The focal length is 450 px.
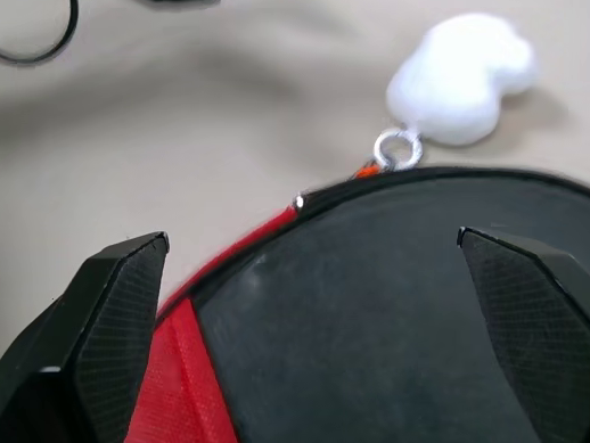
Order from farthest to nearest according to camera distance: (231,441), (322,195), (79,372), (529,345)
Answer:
1. (322,195)
2. (231,441)
3. (529,345)
4. (79,372)

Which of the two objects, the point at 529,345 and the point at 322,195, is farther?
the point at 322,195

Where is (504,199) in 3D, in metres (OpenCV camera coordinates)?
(0.081, -0.009, 0.180)

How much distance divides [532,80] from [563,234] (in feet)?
0.281

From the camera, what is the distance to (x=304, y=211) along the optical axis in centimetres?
18.1

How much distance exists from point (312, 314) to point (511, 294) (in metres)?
0.081

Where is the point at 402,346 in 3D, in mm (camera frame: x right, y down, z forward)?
(34, 40, 148)

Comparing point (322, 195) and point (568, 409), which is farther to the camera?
point (322, 195)

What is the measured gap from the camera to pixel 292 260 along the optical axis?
0.170 m

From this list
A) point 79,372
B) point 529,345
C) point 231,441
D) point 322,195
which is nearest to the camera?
point 79,372

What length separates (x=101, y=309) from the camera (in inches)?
2.59

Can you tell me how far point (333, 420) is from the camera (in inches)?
5.30

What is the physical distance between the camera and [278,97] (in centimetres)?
24.9

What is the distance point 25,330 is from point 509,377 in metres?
0.084

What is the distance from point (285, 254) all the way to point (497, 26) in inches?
6.01

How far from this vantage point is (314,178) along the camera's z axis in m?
0.208

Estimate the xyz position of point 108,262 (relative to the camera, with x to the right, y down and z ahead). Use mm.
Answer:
(-32, 7, 75)

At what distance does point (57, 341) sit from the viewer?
0.060 m

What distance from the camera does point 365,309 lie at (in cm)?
15.7

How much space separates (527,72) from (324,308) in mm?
150

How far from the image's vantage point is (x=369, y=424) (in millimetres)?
133

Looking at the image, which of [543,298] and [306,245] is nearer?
[543,298]

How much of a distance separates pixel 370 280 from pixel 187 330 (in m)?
0.066
